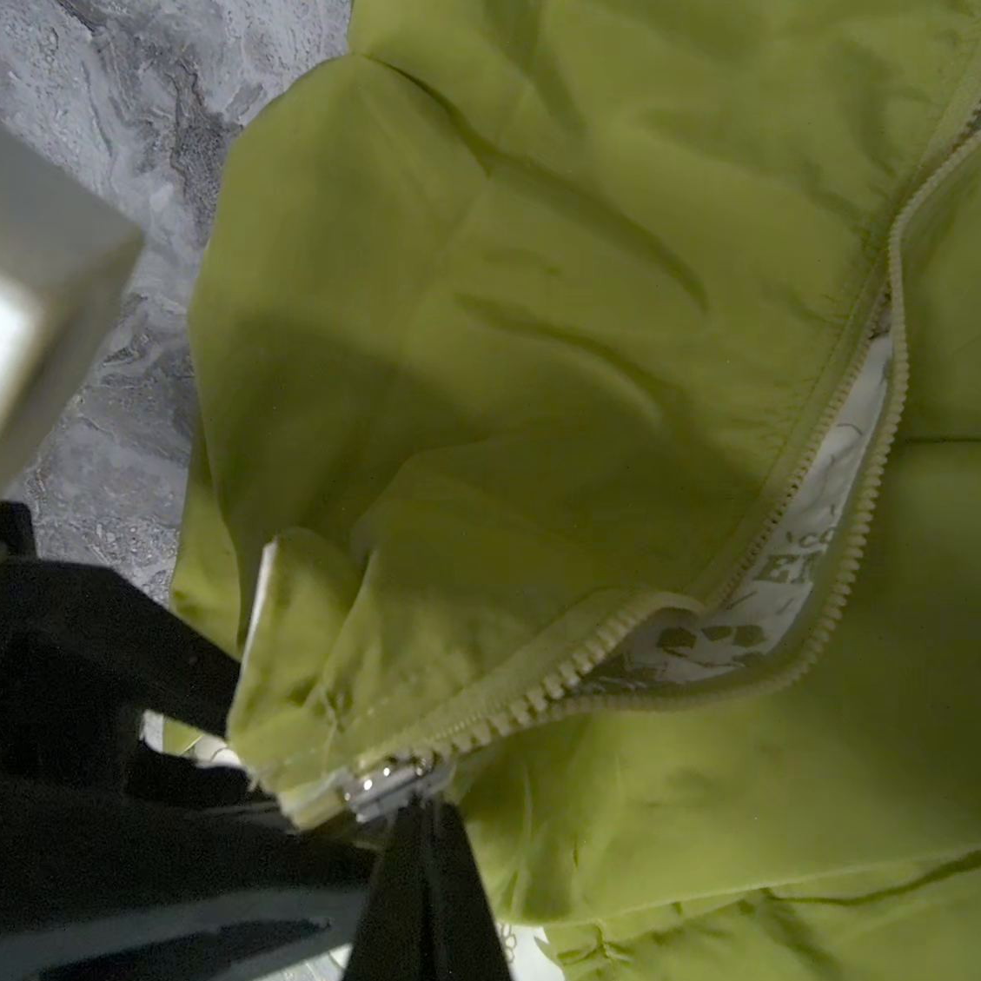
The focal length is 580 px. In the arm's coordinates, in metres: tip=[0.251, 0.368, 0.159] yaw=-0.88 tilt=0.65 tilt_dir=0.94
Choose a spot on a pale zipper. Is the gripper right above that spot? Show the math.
Pale zipper: at (421, 769)
Going straight down, the gripper lands at: (477, 713)
Gap right in the image: about 0.000 m
Gap up in the image: about 0.010 m (measured in the arm's xy plane; from this camera angle, the point appears below the landing spot)
Image right, in the arm's axes = (cos(yaw), sin(yaw)) = (cos(-0.88), sin(-0.88)) = (0.637, -0.771)
Image up, in the arm's axes = (-sin(yaw), cos(yaw)) = (0.771, 0.637)
Move = gap right * image right + gap up * image up = 0.000 * (0.637, -0.771) + 0.010 * (0.771, 0.637) = (0.008, 0.006) m
Goal = tip + move = (0.251, 0.368) + (0.008, 0.006) = (0.259, 0.374) m
Distance to move = sqrt(0.008^2 + 0.006^2) = 0.010 m
Lined up (within 0.02 m)? 0.010 < 0.02, so yes
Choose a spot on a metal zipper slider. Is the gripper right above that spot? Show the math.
Metal zipper slider: at (375, 794)
Going straight down, the gripper lands at: (477, 713)
Gap right in the image: about -0.008 m
Gap up in the image: about 0.006 m (measured in the arm's xy plane; from this camera angle, the point appears below the landing spot)
Image right, in the arm's axes = (cos(yaw), sin(yaw)) = (cos(-0.88), sin(-0.88)) = (0.637, -0.771)
Image up, in the arm's axes = (-sin(yaw), cos(yaw)) = (0.771, 0.637)
Move = gap right * image right + gap up * image up = -0.008 * (0.637, -0.771) + 0.006 * (0.771, 0.637) = (0.000, 0.010) m
Goal = tip + move = (0.251, 0.368) + (0.000, 0.010) = (0.251, 0.378) m
Distance to move = sqrt(0.000^2 + 0.010^2) = 0.010 m
Lined up (within 0.02 m)? 0.010 < 0.02, so yes
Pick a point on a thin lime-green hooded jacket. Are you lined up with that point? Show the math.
Thin lime-green hooded jacket: at (740, 480)
Going straight down, the gripper lands at: (477, 713)
Gap right in the image: about 0.093 m
Gap up in the image: about 0.075 m
Image right, in the arm's axes = (cos(yaw), sin(yaw)) = (cos(-0.88), sin(-0.88)) = (0.637, -0.771)
Image up, in the arm's axes = (-sin(yaw), cos(yaw)) = (0.771, 0.637)
Move = gap right * image right + gap up * image up = 0.093 * (0.637, -0.771) + 0.075 * (0.771, 0.637) = (0.117, -0.024) m
Goal = tip + move = (0.251, 0.368) + (0.117, -0.024) = (0.368, 0.344) m
Distance to move = sqrt(0.117^2 + (-0.024)^2) = 0.119 m
Lined up (within 0.02 m)? 0.119 >= 0.02, so no
